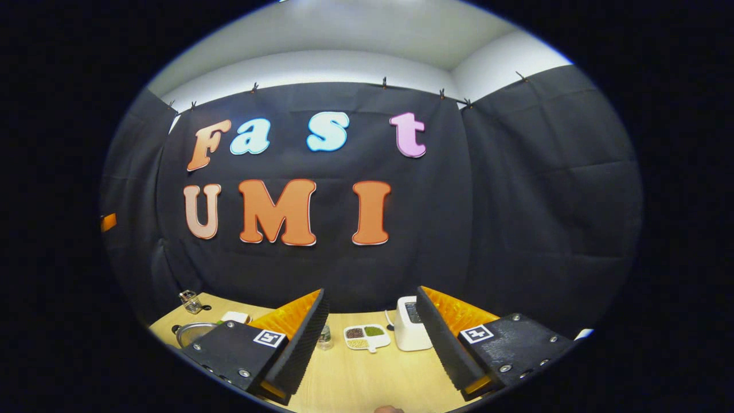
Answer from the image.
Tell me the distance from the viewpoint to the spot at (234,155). 66.3 cm
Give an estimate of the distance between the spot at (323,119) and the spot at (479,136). 89.0 cm
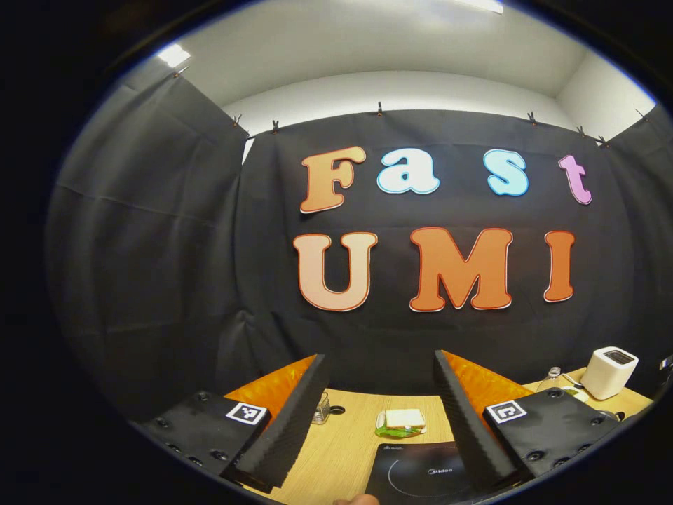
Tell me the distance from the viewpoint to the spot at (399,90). 108.1 cm
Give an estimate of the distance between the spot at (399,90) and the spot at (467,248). 130.6 cm
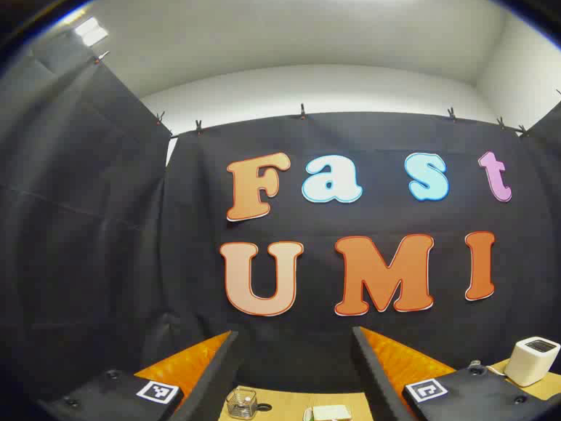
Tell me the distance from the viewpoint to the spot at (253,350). 67.8 cm
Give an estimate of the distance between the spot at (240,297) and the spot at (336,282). 33.7 cm
